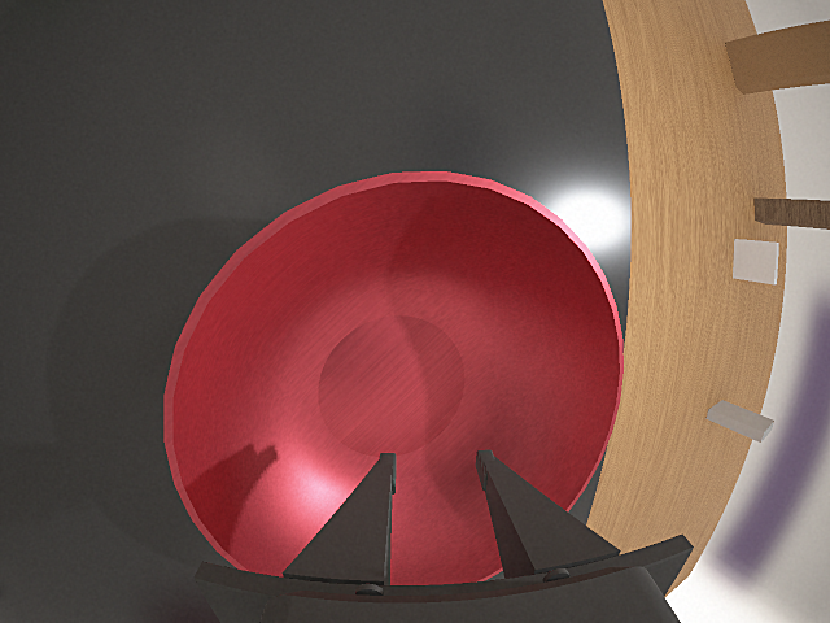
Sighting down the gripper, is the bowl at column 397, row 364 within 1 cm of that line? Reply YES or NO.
NO
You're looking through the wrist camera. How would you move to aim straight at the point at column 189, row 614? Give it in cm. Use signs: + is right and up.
(-16.6, -16.8)
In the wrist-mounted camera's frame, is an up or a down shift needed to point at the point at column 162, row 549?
down
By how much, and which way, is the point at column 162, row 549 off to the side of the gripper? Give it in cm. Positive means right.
-15.8
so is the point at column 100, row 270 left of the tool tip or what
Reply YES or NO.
YES
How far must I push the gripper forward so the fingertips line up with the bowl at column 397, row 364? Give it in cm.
5.8
